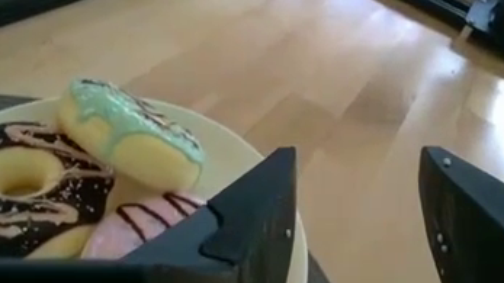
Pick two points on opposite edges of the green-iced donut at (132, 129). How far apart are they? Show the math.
Physical size ≈ 7.6 cm
Edge pixels: (64, 94), (198, 179)
Size in the image = √((198 − 64)² + (179 − 94)²) = 159 px
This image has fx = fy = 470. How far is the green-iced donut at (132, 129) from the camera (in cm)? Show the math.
Distance = focal length × physical size / size in the image = 470 × 7.6 / 159 = 22.5 cm
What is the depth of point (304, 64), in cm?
44.4
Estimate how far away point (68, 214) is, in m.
0.210
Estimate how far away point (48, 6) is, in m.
0.374
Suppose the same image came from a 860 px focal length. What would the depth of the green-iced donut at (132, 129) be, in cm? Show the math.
Distance = focal length × physical size / size in the image = 860 × 7.6 / 159 = 41.1 cm
